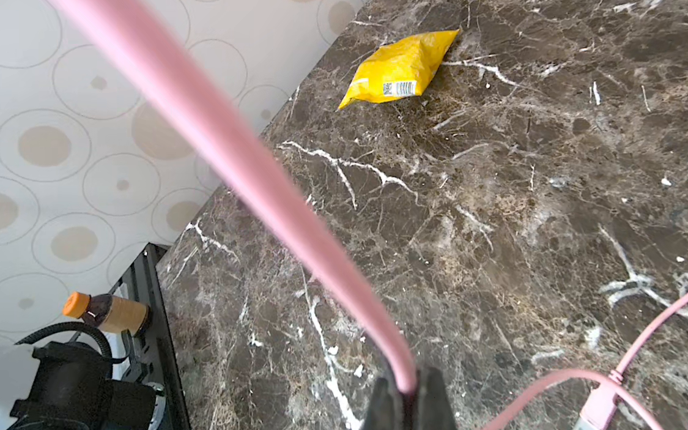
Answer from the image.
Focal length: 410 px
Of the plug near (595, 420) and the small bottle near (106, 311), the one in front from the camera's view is the plug.
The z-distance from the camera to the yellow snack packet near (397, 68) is 0.454 metres.
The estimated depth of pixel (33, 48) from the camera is 0.602 metres.
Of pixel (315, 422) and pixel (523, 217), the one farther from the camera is pixel (315, 422).
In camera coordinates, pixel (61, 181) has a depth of 0.696 metres.
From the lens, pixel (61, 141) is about 0.670 metres away.
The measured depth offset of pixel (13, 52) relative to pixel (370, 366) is 0.207 metres.
